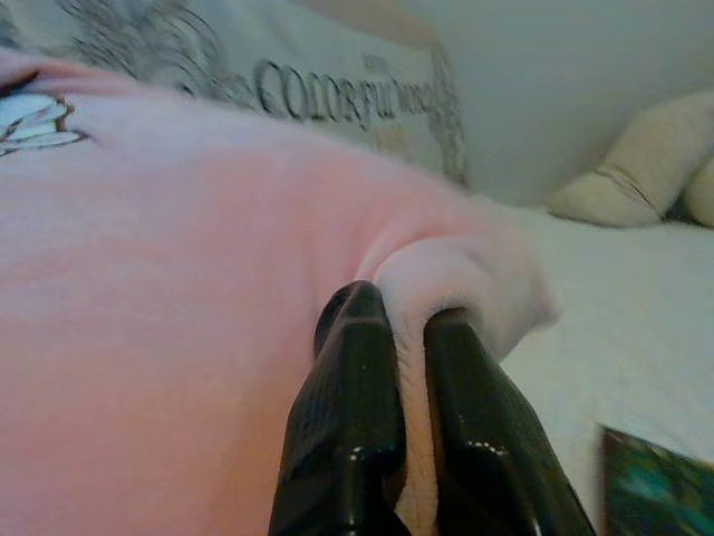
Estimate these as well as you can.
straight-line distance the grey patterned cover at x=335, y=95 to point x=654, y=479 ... 54 centimeters
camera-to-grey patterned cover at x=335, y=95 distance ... 62 centimeters
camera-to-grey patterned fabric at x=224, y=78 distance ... 41 centimeters
